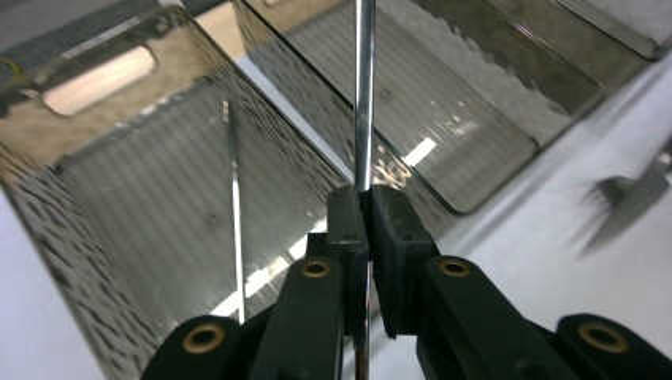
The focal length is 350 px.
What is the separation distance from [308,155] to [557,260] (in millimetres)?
209

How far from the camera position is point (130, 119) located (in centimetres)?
30.2

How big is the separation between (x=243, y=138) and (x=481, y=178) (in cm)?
20.5

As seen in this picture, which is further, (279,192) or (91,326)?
(279,192)

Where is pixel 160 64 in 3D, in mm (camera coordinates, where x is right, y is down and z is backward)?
(-146, -106, -286)

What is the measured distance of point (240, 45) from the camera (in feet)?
1.119

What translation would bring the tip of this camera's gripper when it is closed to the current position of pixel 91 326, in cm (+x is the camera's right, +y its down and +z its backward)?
(-13.1, 6.1, -5.6)

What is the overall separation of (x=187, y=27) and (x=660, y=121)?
0.429 meters

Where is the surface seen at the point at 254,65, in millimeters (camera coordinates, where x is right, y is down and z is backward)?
(-79, -121, -333)

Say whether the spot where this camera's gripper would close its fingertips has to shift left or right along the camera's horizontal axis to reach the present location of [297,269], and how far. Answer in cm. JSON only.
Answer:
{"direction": "left", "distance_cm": 1.7}

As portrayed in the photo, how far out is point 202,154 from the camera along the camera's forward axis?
28.9 centimetres

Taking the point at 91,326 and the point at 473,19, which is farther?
the point at 473,19

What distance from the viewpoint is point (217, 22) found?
35.6 centimetres

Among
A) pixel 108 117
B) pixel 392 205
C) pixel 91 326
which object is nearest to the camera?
pixel 392 205

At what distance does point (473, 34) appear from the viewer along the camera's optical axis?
0.294 metres

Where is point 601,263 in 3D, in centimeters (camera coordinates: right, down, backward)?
(20.6, 5.7, -26.5)

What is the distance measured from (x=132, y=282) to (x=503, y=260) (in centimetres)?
27.7

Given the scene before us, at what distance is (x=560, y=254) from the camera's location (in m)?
0.267

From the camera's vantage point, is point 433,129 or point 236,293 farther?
point 433,129

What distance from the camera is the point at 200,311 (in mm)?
240

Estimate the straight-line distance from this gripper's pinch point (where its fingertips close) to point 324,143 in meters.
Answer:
0.192

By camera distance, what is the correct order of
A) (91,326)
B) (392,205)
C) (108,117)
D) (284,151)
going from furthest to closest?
(108,117)
(284,151)
(91,326)
(392,205)

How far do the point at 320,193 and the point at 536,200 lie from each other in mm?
180

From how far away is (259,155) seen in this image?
291mm

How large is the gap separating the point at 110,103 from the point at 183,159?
75 mm

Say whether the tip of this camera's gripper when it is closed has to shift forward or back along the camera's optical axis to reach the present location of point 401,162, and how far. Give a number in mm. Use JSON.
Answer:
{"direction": "forward", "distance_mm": 94}

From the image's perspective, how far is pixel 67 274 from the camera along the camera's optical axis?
0.605 ft
